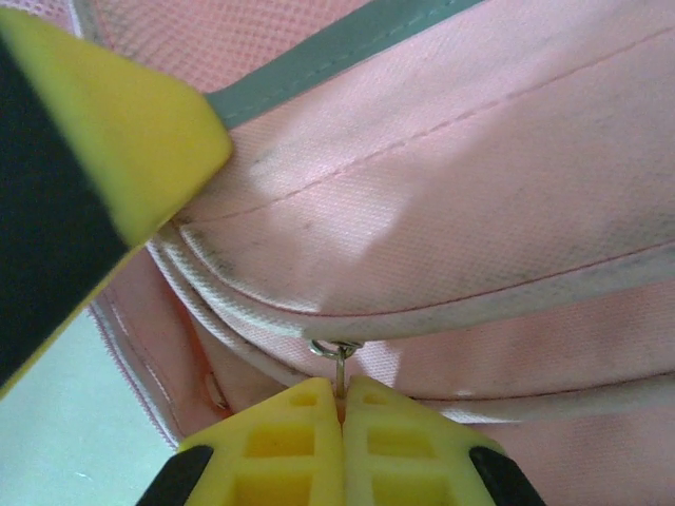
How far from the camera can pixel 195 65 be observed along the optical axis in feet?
0.290

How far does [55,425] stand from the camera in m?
0.174

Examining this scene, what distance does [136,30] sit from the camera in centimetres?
8.7

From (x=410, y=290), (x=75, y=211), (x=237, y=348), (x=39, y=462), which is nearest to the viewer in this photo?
(x=75, y=211)

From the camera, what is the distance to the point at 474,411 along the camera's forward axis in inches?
3.88

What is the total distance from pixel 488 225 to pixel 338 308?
0.035m

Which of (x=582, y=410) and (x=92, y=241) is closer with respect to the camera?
(x=92, y=241)

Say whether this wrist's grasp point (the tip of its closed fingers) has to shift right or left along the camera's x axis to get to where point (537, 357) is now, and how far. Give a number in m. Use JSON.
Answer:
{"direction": "right", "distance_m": 0.045}

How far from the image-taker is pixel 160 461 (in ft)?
0.549

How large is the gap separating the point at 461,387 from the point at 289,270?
0.051 metres

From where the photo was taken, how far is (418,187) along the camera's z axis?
8.2cm

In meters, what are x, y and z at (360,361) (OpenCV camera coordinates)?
(0.006, 0.027, 0.105)

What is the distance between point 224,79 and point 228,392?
3.34 inches

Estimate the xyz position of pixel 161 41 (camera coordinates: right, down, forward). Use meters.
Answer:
(-0.037, -0.045, 0.088)

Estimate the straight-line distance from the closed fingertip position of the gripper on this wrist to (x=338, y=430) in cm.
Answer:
2.5

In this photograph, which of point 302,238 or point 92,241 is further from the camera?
point 302,238

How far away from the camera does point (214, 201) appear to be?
0.305ft

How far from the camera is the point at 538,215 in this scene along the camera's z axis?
77 millimetres

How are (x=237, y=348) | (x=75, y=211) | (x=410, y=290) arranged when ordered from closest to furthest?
(x=75, y=211) → (x=410, y=290) → (x=237, y=348)

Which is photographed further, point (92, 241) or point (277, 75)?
point (277, 75)

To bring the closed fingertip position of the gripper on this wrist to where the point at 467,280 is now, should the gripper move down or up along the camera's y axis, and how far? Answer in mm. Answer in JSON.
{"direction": "up", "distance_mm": 28}

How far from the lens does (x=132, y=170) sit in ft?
0.210

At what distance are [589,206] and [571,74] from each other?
0.077 ft

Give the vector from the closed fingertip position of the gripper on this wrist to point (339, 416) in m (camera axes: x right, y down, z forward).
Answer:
(-0.001, -0.003, -0.017)

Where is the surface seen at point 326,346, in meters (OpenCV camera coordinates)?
(-0.002, 0.022, 0.099)

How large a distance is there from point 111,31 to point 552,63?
0.089 meters

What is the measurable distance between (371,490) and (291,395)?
0.030m
